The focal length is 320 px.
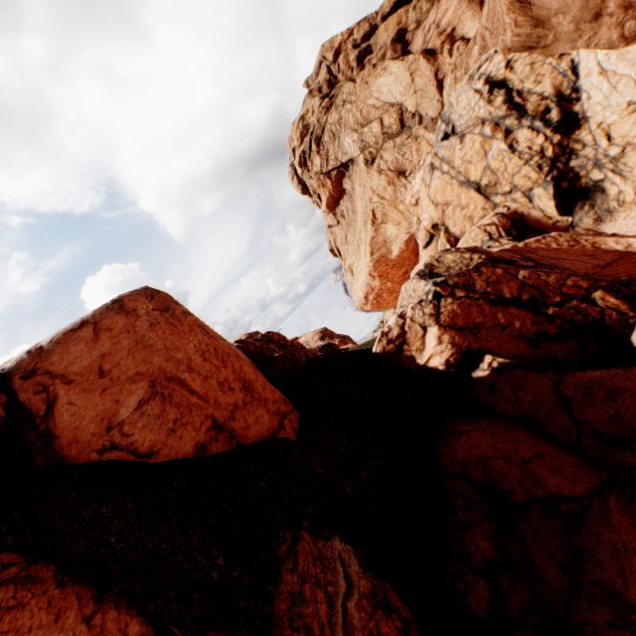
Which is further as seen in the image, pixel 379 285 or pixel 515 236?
pixel 379 285

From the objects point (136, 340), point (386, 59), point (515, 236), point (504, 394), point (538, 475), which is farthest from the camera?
point (386, 59)

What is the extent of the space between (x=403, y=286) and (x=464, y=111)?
12.0 metres

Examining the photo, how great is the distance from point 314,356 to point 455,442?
5.46 m

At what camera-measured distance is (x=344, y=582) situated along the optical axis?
487 cm

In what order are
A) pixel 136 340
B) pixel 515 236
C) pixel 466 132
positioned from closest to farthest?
pixel 136 340
pixel 515 236
pixel 466 132

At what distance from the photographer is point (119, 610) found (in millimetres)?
4312

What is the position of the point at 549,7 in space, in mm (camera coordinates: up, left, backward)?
(12650, -9411, -12953)

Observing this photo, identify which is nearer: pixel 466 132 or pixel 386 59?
pixel 466 132

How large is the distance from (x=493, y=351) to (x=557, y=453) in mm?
2909

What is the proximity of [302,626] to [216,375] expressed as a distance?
4.35 metres

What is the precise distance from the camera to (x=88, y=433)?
5.88m

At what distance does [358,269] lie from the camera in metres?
33.1

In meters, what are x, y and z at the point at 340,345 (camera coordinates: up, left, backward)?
(-3.92, -3.21, -45.66)

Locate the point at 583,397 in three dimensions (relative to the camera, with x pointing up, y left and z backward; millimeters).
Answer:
(-1560, -5185, -6203)

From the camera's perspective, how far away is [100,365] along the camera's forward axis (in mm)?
6312

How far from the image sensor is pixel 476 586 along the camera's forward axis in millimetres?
5109

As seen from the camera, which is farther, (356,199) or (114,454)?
(356,199)

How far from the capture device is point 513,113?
14.6m

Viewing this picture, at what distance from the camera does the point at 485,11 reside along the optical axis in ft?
51.4

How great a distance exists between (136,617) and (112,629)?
0.89ft

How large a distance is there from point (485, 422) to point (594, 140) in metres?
13.1

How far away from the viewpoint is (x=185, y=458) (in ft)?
20.1
